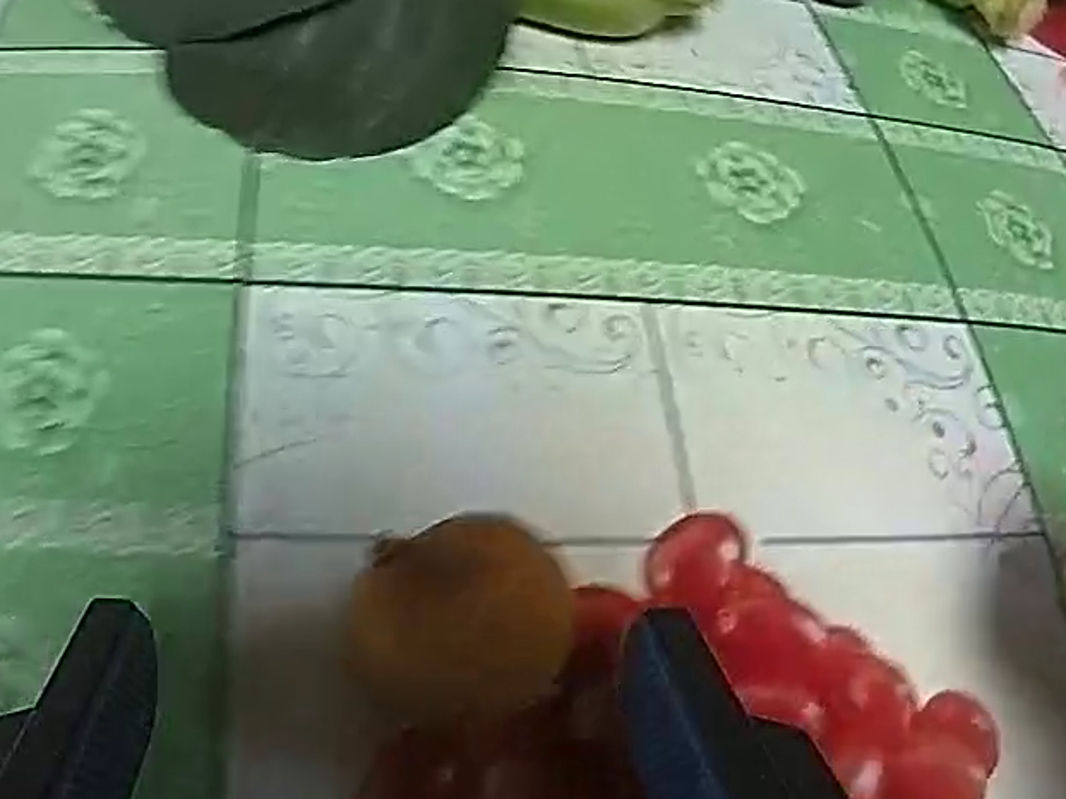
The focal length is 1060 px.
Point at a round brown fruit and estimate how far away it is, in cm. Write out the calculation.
Pixel: (460, 623)
Opposite edges: (345, 628), (571, 607)
Size in pixels = sqrt((571 - 345)^2 + (628 - 607)^2) = 227 px
Physical size: about 2.7 cm
Distance from the camera = focal length * physical size / size in pixels = 1060 * 2.7 / 227 = 12.6 cm
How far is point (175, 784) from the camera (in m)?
0.124
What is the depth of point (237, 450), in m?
0.154
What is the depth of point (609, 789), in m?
0.129
